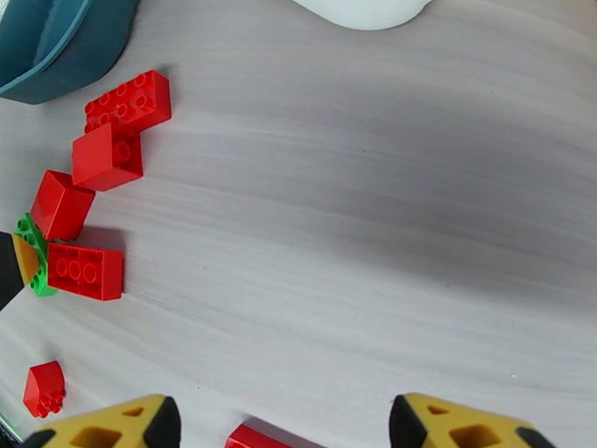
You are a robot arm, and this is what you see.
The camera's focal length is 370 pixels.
Query: quick one: in the image, would the red lego @ 60,206 go down or up to get to the teal bin @ 48,39?
Result: Up
Query: Which horizontal direction in the frame should the gripper slide to get away from the red lego @ 60,206?
Result: Right
Query: Is the teal bin @ 48,39 located right or left of the gripper in the camera view?
Result: Left
Query: gripper goes 34 centimetres forward, fingertips past the red lego @ 60,206?
Result: Yes
